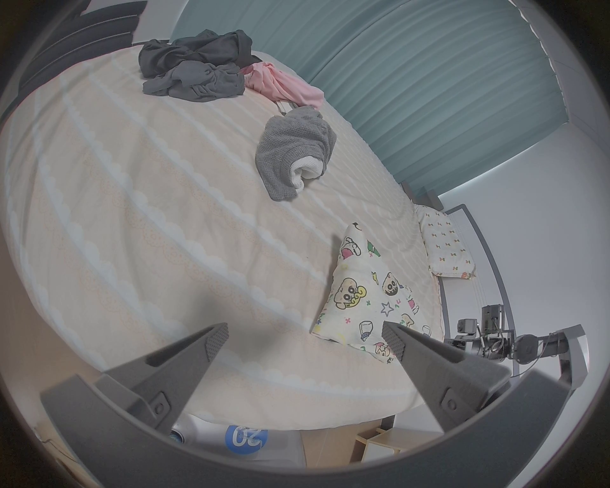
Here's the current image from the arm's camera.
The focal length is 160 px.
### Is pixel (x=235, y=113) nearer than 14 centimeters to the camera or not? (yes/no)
No

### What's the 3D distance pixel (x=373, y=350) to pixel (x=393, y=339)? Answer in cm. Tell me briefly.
Around 21.3 centimeters, point to point.

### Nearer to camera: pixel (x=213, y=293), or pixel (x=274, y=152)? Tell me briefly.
Pixel (x=213, y=293) is nearer.

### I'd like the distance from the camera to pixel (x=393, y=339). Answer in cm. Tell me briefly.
7.9 centimeters, roughly.

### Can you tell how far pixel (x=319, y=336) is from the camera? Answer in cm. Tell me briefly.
Approximately 20.6 centimeters.

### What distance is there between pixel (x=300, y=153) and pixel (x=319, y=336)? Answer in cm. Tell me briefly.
Just about 26.3 centimeters.

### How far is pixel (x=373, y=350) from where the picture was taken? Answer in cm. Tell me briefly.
Maybe 23.7 centimeters.

